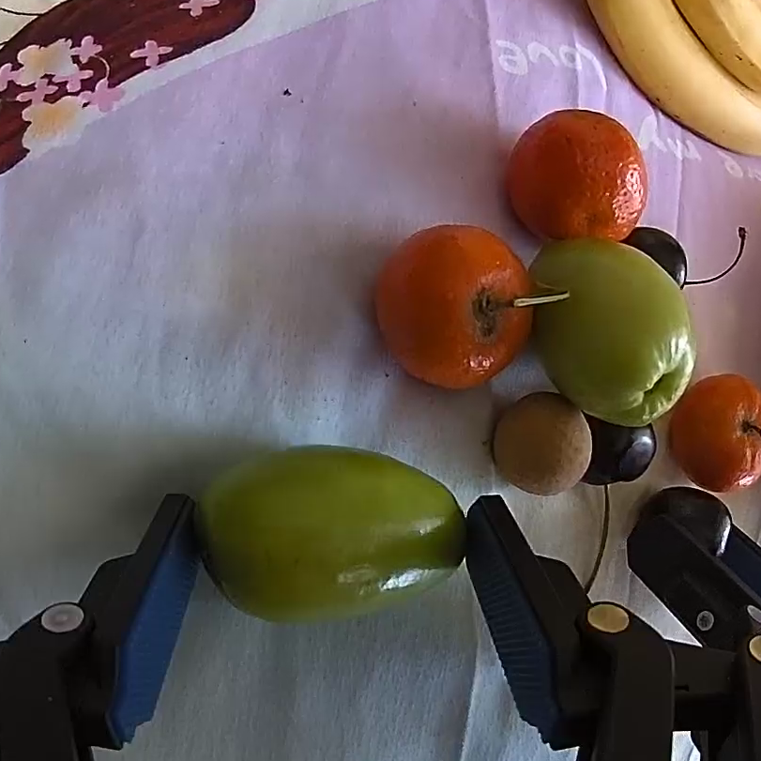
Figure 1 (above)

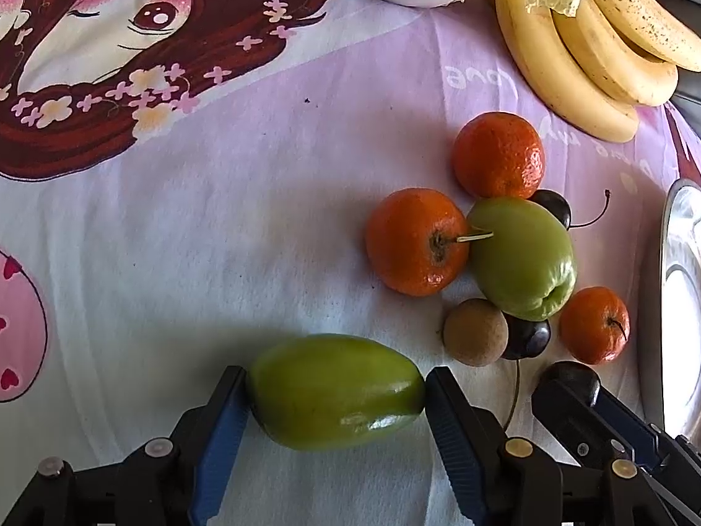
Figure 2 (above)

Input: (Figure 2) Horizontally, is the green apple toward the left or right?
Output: right
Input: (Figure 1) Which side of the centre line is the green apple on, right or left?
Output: right
